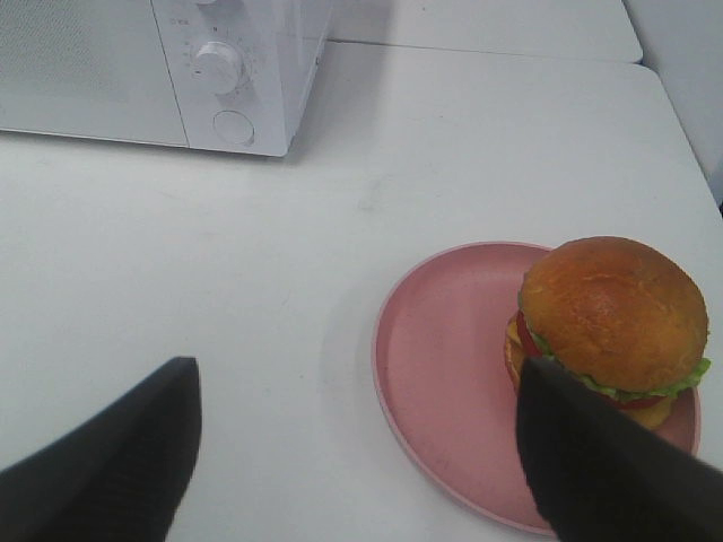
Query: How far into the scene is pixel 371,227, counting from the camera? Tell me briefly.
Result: The distance between the lens and pixel 371,227 is 489 mm.
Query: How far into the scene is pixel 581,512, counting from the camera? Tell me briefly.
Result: The distance between the lens and pixel 581,512 is 93 mm.
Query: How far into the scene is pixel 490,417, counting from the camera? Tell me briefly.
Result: The distance between the lens and pixel 490,417 is 371 mm.
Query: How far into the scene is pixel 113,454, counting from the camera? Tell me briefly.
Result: The distance between the lens and pixel 113,454 is 78 mm.
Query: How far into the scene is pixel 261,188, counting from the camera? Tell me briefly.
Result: The distance between the lens and pixel 261,188 is 519 mm.
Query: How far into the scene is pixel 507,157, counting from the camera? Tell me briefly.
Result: The distance between the lens and pixel 507,157 is 557 mm.
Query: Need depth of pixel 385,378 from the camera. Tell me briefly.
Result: Pixel 385,378 is at a depth of 382 mm.
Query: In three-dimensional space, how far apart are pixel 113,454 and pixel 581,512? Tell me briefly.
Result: A string stretched from pixel 113,454 to pixel 581,512 would measure 73 mm.
